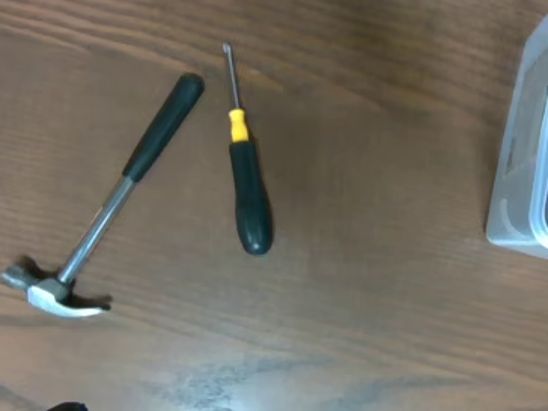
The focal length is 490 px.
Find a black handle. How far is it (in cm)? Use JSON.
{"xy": [182, 100], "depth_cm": 33.3}
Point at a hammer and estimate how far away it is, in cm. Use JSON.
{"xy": [48, 285], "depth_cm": 31.6}
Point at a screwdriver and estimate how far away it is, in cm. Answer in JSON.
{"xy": [252, 207], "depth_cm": 32.7}
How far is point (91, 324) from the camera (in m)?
0.326
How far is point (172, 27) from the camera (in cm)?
34.1
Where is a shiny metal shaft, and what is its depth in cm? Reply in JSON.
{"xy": [115, 200], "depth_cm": 32.9}
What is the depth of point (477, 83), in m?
0.360
